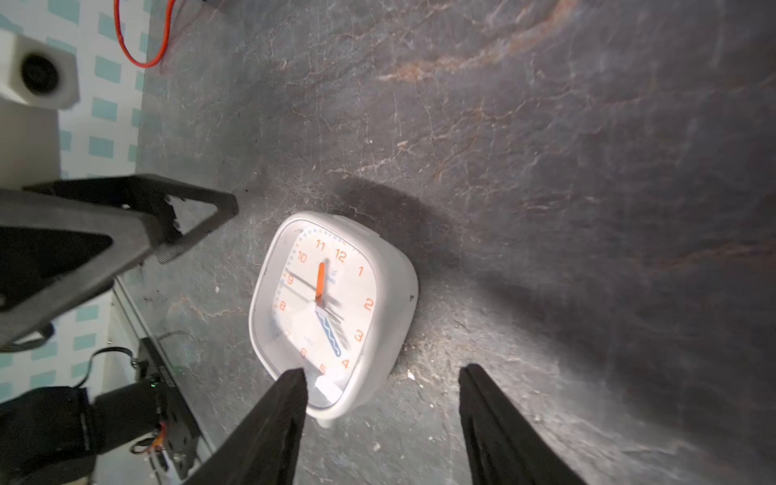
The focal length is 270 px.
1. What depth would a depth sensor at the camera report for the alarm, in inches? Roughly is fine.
6 inches
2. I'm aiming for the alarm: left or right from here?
left
